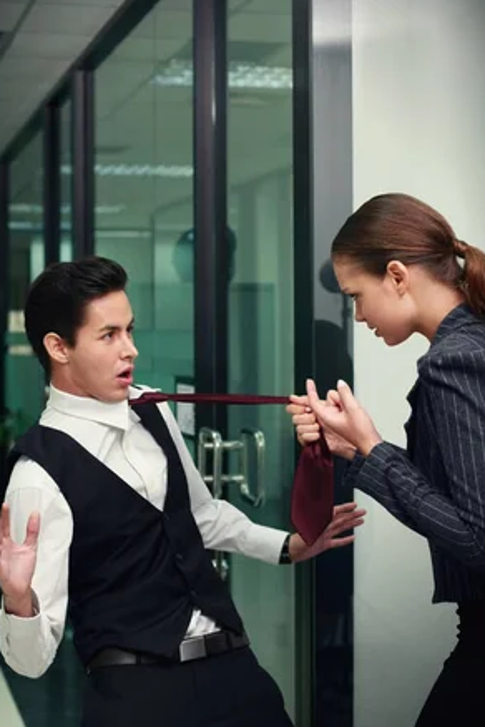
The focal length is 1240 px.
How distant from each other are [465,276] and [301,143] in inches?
37.2

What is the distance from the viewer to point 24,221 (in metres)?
9.20

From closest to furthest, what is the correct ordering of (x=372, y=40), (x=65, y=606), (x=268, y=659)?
(x=65, y=606) → (x=372, y=40) → (x=268, y=659)

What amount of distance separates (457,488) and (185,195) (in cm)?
250

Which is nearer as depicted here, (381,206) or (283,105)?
(381,206)

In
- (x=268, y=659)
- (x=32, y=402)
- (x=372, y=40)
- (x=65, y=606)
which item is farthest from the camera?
(x=32, y=402)

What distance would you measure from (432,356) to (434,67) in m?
1.10

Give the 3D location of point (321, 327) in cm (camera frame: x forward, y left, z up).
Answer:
(298, -19, 9)

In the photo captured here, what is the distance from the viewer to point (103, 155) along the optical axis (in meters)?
5.82

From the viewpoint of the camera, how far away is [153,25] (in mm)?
4805

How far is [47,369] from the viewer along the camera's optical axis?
223cm

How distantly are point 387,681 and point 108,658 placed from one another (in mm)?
1057

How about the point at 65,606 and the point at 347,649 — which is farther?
the point at 347,649

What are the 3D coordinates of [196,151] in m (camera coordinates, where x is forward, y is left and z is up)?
(3.97, 0.15, 0.68)

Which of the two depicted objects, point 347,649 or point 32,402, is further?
point 32,402

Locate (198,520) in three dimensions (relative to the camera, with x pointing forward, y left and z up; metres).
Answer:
(2.43, 0.09, -0.31)

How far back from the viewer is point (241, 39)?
147 inches

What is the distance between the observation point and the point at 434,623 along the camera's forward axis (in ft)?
9.74

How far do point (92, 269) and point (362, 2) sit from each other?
1160 mm

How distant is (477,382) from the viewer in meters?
2.05

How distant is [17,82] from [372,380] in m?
4.51

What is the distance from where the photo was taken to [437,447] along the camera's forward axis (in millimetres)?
2069

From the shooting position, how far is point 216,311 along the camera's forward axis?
3.89 meters
